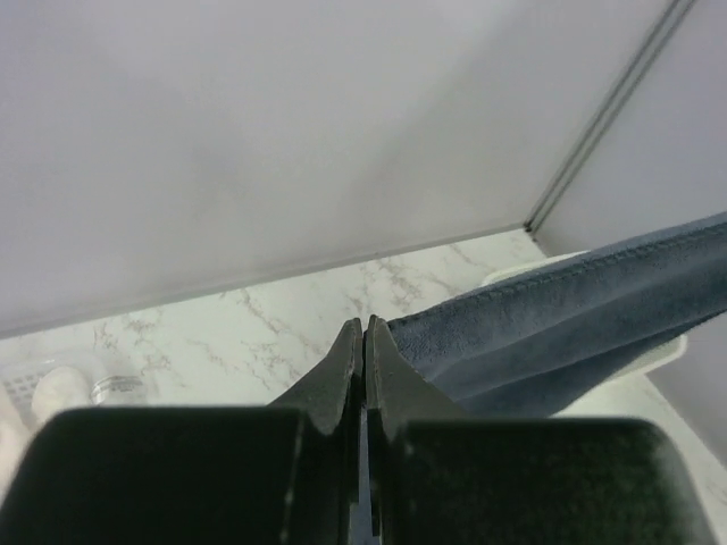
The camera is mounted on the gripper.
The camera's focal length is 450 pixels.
Judging by depth only, is the spot at (67,140) nearer to the viewer than the spot at (243,300)? Write 1 for yes and 0 for no.
1
Is the spot at (667,417) more in the foreground than the spot at (620,310)? Write 1 for yes and 0 for no.
0
What distance separates the spot at (123,383) from the camera?
50.0cm
Could you check which is nearer to the camera, the spot at (70,382) or the spot at (703,114)?
the spot at (70,382)
How much is the distance from the spot at (70,382) to the spot at (243,300)?
28.2cm
What's the spatial distance between the spot at (667,417) and the spot at (123,383)?
83.1cm
What is the Euclidean distance between the spot at (67,140) and the spot at (703,114)?
88.1cm
